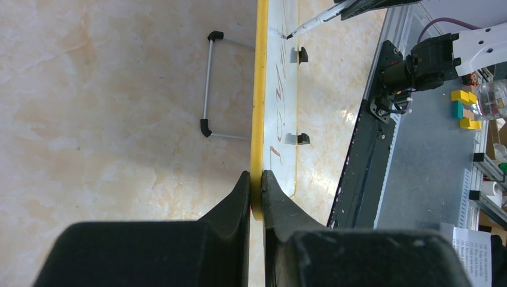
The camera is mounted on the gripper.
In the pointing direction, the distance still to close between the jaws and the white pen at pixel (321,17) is 177 millimeters.
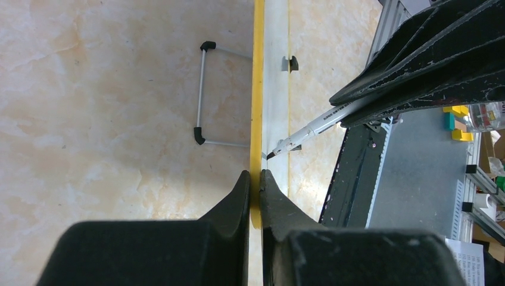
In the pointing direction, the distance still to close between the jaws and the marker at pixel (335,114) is 39 millimeters.
